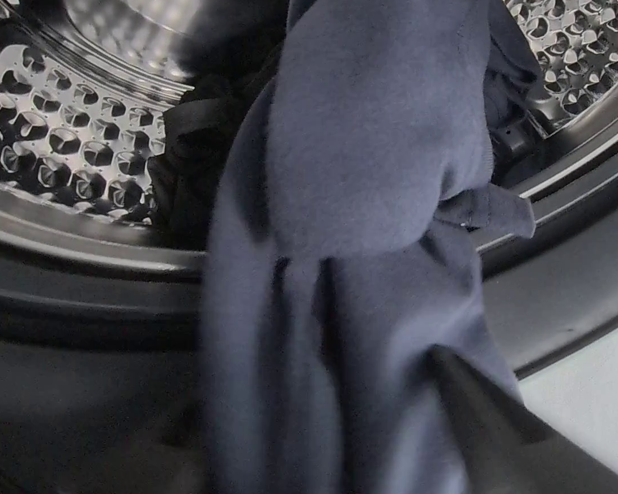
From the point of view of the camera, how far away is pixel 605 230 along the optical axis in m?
0.09

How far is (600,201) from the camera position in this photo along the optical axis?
95 millimetres

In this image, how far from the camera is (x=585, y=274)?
9.7cm

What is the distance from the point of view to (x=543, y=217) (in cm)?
10.9

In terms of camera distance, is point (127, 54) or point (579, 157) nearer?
point (579, 157)

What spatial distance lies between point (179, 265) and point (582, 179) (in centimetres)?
17.8

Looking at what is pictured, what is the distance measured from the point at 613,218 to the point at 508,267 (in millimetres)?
57

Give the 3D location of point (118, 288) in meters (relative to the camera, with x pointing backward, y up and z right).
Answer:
(-0.082, -0.014, -0.057)

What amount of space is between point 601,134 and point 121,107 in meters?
0.35

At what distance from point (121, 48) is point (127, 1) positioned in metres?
0.05

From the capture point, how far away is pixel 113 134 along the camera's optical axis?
0.702ft

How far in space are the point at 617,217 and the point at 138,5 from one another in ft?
1.17

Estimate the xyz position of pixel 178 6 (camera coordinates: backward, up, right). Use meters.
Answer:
(-0.190, 0.197, -0.119)

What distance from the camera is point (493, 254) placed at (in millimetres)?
117

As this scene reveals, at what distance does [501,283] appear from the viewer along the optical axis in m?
0.11

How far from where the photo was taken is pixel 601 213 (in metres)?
0.10

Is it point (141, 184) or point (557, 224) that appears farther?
point (141, 184)

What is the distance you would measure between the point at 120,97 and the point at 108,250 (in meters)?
0.23

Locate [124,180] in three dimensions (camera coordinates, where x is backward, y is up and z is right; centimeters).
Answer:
(-20.8, 4.7, -14.5)

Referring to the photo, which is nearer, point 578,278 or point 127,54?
point 578,278

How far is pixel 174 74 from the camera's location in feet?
0.83
